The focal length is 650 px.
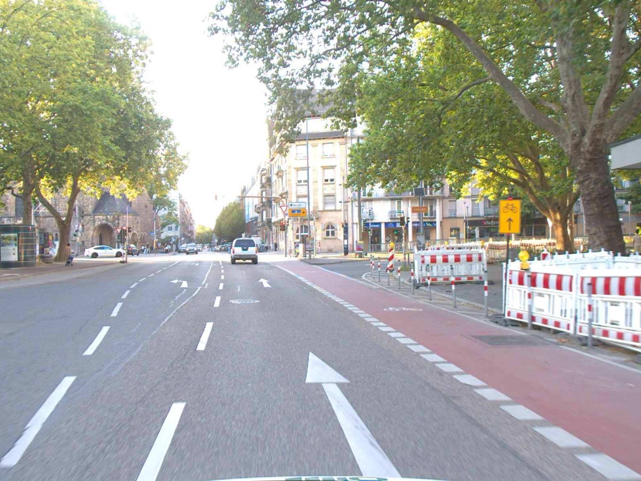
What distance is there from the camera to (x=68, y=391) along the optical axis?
6484mm

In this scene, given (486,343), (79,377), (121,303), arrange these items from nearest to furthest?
(79,377) < (486,343) < (121,303)

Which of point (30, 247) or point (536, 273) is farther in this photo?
point (30, 247)

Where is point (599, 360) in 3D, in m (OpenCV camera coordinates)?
(3.61, 1.49, 8.49)

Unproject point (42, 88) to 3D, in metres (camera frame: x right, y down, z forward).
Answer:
(-14.76, -7.70, 33.89)

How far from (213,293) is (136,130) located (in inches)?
1177

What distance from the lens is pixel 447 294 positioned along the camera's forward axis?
1859cm

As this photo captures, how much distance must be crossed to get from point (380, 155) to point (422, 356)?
35309 millimetres

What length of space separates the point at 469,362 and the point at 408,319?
4.39 metres

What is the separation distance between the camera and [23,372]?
7.45m

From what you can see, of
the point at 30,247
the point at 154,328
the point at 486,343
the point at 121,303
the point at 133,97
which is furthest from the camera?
the point at 133,97

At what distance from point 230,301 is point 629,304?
9.52 metres

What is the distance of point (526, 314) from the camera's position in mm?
12030

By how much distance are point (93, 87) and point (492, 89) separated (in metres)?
21.0

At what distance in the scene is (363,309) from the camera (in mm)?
14452

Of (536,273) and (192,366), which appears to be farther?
(536,273)

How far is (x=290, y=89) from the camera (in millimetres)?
21525

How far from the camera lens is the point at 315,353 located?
883cm

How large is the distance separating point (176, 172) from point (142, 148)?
511 inches

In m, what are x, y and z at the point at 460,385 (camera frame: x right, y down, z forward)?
(1.51, 1.48, 7.02)

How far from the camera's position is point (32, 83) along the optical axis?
33866 millimetres

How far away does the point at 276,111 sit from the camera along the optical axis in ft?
75.5

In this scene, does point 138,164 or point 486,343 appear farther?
point 138,164
